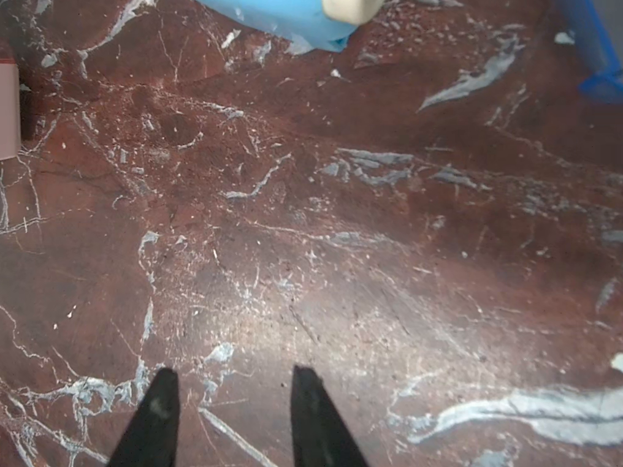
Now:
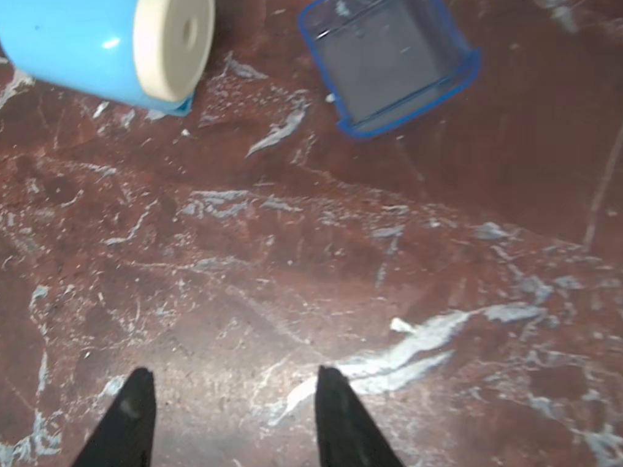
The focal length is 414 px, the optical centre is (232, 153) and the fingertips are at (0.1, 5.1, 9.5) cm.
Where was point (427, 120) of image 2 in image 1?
out of view
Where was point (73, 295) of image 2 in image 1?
[184, 247]
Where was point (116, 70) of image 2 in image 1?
out of view
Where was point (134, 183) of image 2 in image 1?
[264, 131]
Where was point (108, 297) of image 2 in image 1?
[224, 256]
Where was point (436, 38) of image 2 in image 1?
out of view
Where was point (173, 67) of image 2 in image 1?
out of view
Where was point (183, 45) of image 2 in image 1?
out of view
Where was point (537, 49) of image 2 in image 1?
out of view
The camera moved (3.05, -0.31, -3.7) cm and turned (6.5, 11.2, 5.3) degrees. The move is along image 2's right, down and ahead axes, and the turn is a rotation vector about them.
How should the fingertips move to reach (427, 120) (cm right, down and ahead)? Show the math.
Match in image 1: out of view, so can't triangulate
Depth by eye ≈ 18.5 cm
Right of the camera = (x − centre x) × depth ÷ focal length = (427 − 232) × 18.5 ÷ 414 = 8.7 cm
Down from the camera = (y − centre y) × depth ÷ focal length = (120 − 153) × 18.5 ÷ 414 = -1.5 cm
Offset = (right, down, depth) − fingertips = (8.7, -1.5, 18.5) − (0.1, 5.1, 9.5) = (8.6, -6.6, 9.0) cm
Is that point where the fingertips would close? no
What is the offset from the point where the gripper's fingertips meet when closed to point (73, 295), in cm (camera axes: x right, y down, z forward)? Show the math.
Match in image 1: (184, 247)
Lens distortion: small
With the camera's turn undone = (184, 247) rotated by (-6.5, -11.2, -5.3) degrees = (108, 311)
Disparity in x = 108 − 73 = 35 px
Pixels from centre = 108 − 232 = -124 px
Depth = (focal length × move right − pixels from centre × move ahead) ÷ disparity = (414 × 3.05 − (-124) × (-3.7)) ÷ 35 = (1262.7 − 458.8) ÷ 35 = 803.9 ÷ 35 = 23.0 cm
Right of the camera ≈ -8.8 cm
Down from the camera ≈ 7.3 cm
Offset = (right, down, depth) − fingertips = (-8.8, 7.3, 23.0) − (0.1, 5.1, 9.5) = (-8.9, 2.2, 13.5) cm
Is that point where the fingertips would close? no
